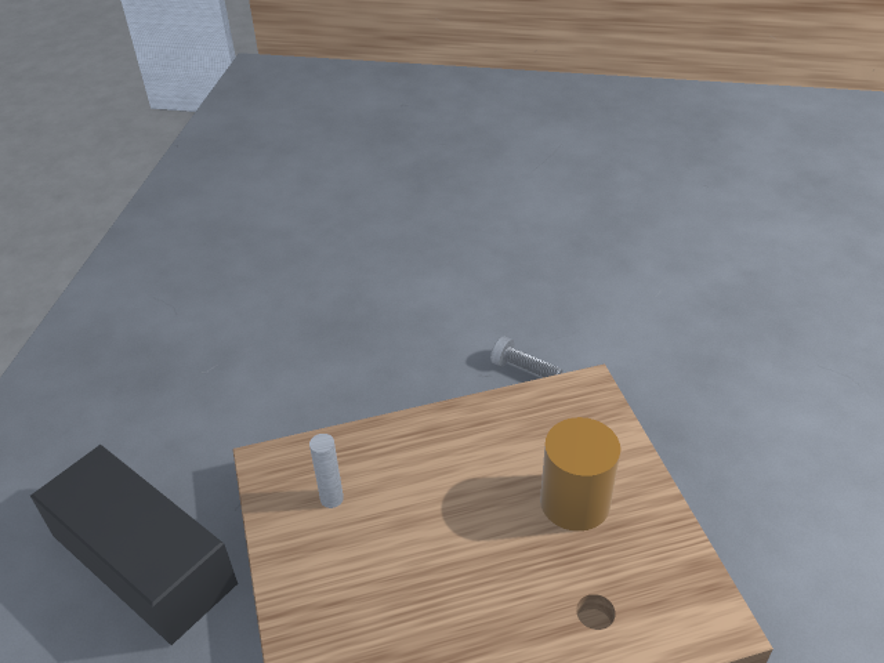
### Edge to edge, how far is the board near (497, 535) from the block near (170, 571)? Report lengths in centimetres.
0.7

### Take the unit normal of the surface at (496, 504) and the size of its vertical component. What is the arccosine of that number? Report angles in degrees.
0

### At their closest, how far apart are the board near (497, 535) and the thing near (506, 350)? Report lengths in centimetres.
0.4

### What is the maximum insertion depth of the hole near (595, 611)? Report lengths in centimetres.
1.1

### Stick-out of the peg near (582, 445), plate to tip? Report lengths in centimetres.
3.7

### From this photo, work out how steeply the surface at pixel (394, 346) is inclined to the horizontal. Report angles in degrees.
0

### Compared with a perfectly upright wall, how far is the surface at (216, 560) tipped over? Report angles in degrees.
1

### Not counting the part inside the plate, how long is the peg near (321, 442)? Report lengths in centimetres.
3.7

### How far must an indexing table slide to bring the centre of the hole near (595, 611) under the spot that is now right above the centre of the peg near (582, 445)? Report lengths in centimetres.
5.1

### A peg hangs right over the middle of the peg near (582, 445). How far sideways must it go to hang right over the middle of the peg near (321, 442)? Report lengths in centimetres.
10.4

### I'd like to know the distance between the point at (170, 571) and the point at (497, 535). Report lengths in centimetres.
13.0

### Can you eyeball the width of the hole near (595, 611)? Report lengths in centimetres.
1.5

